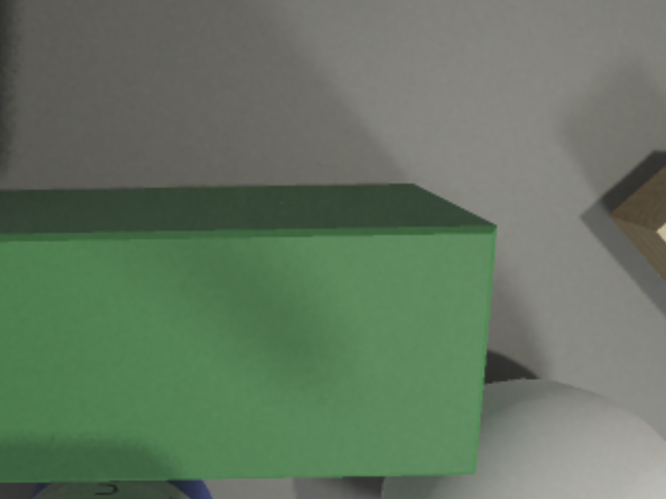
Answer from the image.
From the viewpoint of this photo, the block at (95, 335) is 11.5 centimetres away.
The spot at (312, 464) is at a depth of 12.5 centimetres.
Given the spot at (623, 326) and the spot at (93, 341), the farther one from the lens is the spot at (623, 326).
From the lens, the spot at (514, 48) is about 17.3 centimetres away.
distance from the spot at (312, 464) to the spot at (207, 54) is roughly 9.3 centimetres
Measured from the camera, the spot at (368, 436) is 12.5 centimetres away.
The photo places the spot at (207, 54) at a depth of 16.3 centimetres.
